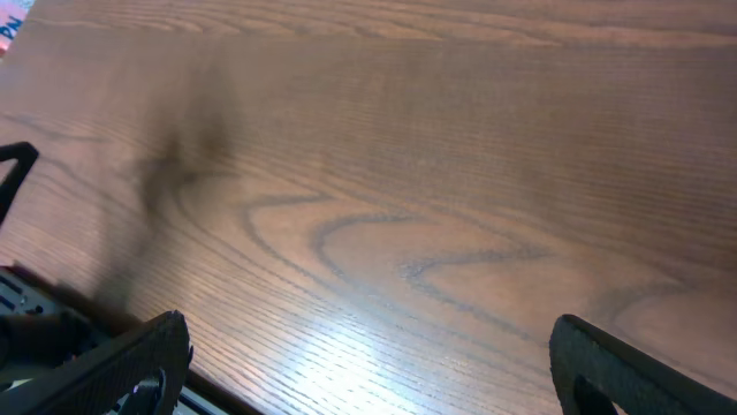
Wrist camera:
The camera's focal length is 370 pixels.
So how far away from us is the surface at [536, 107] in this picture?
The surface at [536, 107] sits about 31.2 cm away.
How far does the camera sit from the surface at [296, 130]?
It's about 39.6 cm away.
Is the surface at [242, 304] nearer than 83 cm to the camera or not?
Yes
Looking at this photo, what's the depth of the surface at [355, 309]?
Estimated at 31.9 cm.
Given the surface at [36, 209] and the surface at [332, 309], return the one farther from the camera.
My answer is the surface at [36, 209].
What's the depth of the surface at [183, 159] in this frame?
The depth is 44.6 cm.
